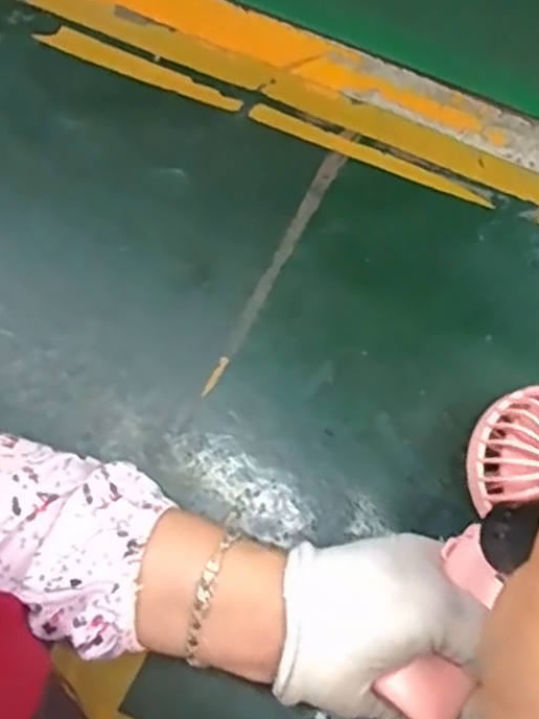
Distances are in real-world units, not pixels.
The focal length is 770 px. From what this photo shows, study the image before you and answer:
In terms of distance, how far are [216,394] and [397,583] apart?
0.528 ft

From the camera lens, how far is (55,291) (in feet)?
1.529

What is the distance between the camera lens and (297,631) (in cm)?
33.7

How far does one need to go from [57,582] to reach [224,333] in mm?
171

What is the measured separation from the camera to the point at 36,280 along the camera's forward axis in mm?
470

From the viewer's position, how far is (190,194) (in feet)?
1.587

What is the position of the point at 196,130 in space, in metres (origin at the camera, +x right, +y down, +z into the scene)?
(-0.047, -0.151, 0.496)

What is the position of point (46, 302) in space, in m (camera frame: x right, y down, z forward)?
(-0.132, -0.035, 0.465)

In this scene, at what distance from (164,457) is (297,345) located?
9.9cm

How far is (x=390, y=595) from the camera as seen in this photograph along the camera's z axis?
1.090 feet

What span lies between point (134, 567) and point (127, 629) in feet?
0.094

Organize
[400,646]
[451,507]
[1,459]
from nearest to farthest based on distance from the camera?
[400,646]
[1,459]
[451,507]

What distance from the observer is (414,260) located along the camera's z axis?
1.513 feet

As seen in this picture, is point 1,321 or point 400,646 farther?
point 1,321

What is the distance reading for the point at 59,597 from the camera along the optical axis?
1.146 feet

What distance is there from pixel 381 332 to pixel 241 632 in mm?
188

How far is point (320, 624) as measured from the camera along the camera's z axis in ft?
1.101

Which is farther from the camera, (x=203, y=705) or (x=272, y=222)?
(x=272, y=222)

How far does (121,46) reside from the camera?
51.4 centimetres

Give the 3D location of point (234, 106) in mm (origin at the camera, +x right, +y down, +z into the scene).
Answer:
(-23, -168, 499)

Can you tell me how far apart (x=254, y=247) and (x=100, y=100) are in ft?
0.488

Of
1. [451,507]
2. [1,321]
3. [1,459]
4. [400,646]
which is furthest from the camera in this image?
[1,321]

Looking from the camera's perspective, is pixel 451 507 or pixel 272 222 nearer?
pixel 451 507
